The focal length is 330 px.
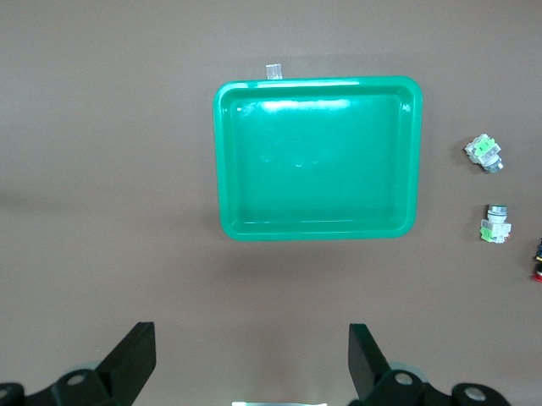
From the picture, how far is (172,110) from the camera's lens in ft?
1.812

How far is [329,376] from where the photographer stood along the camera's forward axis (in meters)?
0.657

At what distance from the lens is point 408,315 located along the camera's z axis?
62.5 centimetres

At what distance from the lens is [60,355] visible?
2.158 ft

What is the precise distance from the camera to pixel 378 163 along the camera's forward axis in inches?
22.26

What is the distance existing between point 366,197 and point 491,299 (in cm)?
31.8

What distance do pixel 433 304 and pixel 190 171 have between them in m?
0.514

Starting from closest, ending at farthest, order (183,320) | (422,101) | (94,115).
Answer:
(422,101), (94,115), (183,320)

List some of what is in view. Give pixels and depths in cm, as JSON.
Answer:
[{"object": "green tray", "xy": [318, 156], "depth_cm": 56.4}]

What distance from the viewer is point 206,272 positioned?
0.614 m

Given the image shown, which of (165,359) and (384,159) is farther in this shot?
(165,359)

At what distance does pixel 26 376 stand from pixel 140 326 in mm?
753

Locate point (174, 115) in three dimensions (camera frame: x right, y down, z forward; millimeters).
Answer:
(-167, -155, 554)

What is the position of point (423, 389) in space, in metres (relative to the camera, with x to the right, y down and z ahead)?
(0.046, 0.056, 0.100)

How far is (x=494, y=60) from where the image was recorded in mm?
528

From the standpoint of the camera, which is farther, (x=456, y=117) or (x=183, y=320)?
(x=183, y=320)

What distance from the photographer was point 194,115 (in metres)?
0.554

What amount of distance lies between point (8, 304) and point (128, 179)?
1.172ft
